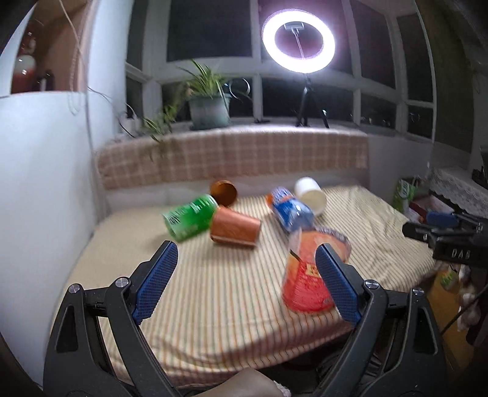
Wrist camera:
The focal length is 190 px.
**Question:** If this image were shown on a transparent display and viewed from its front, is the white cup @ <309, 192> to the right or left of the copper cup @ <231, 226>?
**Answer:** Right.

**Question:** If a reach ended at the copper cup @ <231, 226> instead of the white cup @ <309, 192>, which way must the arm go to fix it, right or left?
**Answer:** Right.

